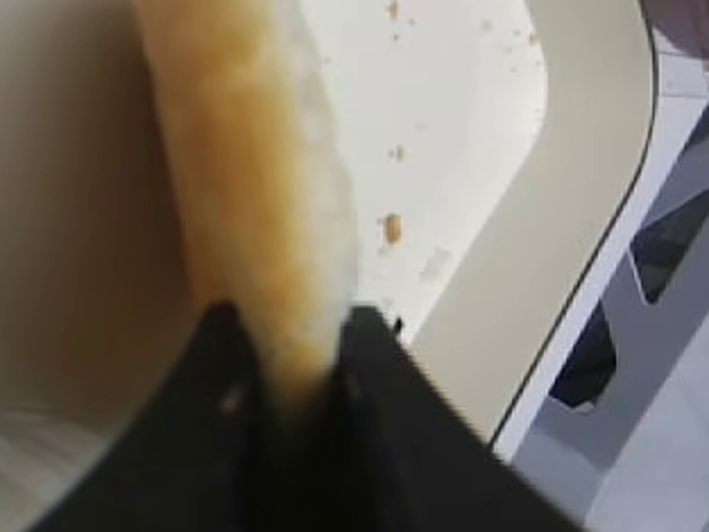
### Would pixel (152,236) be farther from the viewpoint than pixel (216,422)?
yep

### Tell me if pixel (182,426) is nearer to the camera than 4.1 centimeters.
nope

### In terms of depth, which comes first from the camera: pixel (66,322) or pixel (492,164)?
pixel (66,322)

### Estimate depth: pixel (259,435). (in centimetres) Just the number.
10.5

